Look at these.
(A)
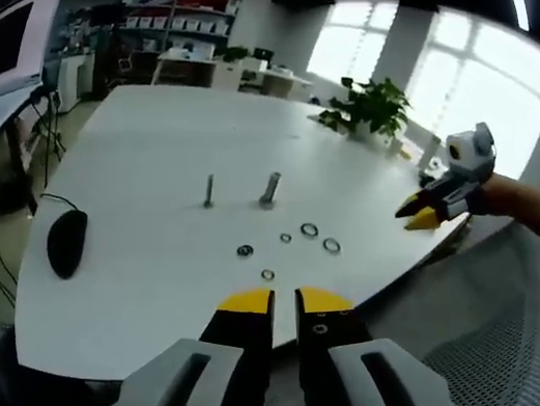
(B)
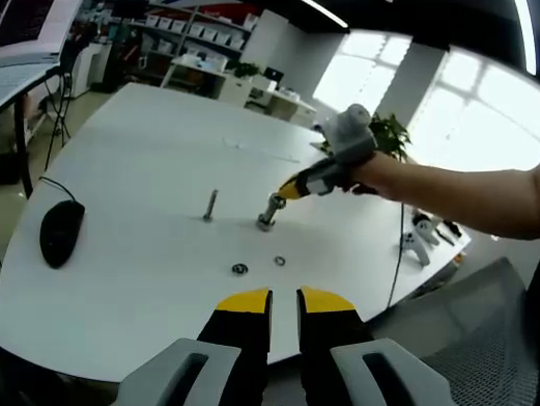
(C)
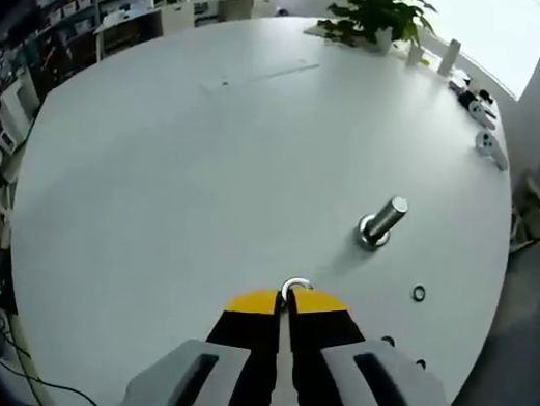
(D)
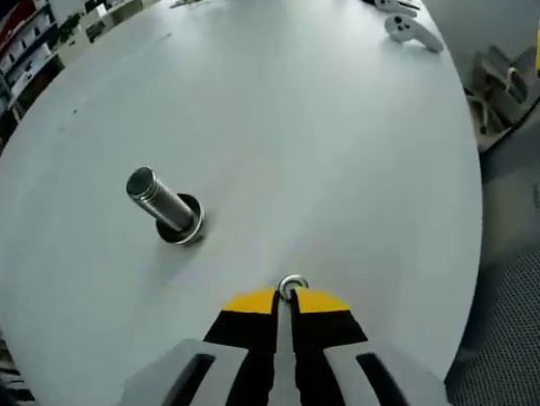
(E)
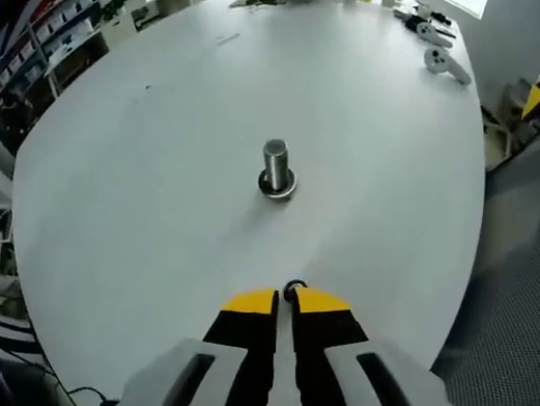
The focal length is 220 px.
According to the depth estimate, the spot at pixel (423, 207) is 20.3 cm from the camera.
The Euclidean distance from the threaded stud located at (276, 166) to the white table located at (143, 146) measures 21.7 cm.
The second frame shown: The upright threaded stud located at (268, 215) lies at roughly 40.4 cm from the camera.
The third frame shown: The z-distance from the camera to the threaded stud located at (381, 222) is 17.8 cm.
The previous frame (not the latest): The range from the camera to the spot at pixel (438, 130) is 18.5 cm.
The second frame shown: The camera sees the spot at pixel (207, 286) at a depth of 27.1 cm.
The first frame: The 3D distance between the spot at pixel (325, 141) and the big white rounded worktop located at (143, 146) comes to 65.9 cm.
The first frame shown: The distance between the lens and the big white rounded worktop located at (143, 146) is 45.6 cm.
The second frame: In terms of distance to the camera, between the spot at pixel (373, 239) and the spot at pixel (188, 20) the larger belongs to the spot at pixel (188, 20).
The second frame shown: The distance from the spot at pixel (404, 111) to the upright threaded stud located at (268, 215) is 288.6 cm.
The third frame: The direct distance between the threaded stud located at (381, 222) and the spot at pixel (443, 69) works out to 113.6 cm.
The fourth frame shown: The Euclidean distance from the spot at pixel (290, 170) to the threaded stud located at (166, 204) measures 9.9 cm.
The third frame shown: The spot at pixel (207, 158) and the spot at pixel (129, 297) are 18.4 cm apart.
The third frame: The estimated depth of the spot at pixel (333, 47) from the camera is 57.7 cm.
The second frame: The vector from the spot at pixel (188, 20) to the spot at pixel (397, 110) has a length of 492.9 cm.
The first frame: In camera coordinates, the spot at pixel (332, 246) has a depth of 37.6 cm.
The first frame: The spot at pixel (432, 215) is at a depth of 24.1 cm.
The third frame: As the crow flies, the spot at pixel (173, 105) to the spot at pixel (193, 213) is 21.9 cm.
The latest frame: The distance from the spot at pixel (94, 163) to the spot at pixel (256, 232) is 29.7 cm.
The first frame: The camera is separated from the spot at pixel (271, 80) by 355.8 cm.
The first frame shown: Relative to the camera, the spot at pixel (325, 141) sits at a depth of 83.1 cm.
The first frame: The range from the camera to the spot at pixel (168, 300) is 22.6 cm.
